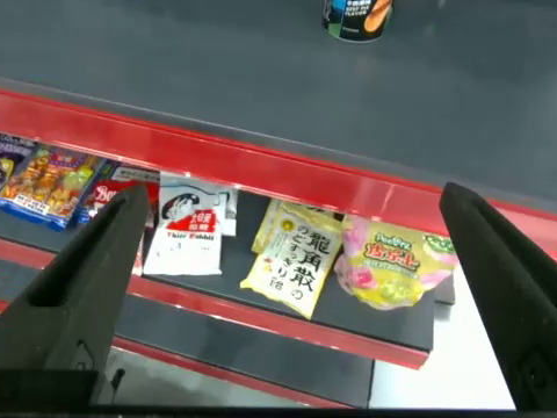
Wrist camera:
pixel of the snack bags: (295, 261)
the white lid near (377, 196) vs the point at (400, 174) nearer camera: White lid not found.
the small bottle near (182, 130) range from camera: Not in this picture.
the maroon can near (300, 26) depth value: Can't see any maroon can.
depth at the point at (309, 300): 65 cm.
